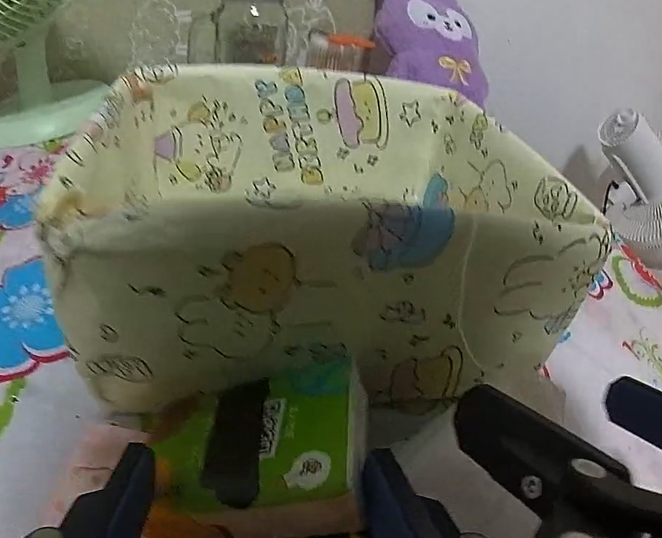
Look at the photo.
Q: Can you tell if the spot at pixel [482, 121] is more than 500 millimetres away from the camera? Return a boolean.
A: False
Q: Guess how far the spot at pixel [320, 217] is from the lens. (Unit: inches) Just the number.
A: 4.4
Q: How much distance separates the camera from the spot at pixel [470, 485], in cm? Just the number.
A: 16.1
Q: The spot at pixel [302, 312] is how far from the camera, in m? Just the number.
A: 0.131
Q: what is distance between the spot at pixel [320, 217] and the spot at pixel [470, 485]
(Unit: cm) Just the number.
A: 12.6
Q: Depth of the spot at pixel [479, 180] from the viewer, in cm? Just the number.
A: 22.8
